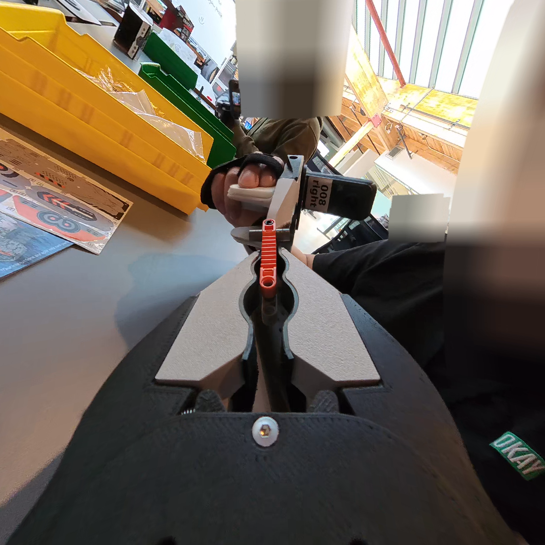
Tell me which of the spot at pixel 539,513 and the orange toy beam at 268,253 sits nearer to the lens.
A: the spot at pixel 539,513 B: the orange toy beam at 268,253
B
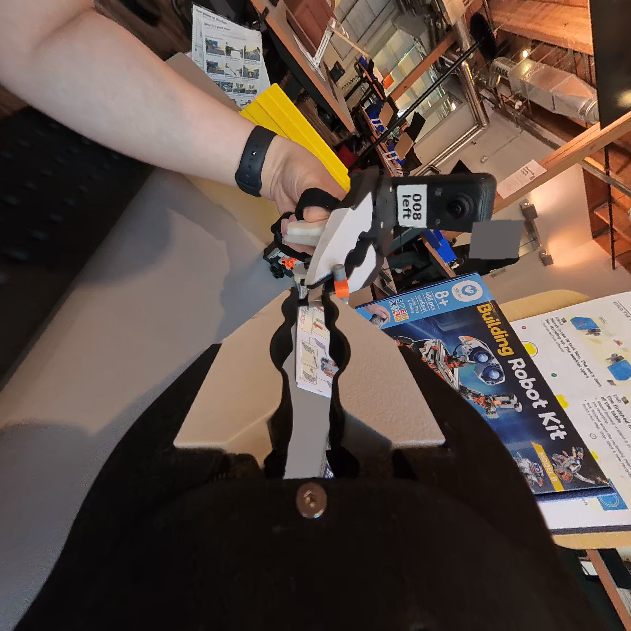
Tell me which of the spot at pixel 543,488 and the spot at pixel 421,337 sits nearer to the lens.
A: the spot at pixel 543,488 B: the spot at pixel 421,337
A
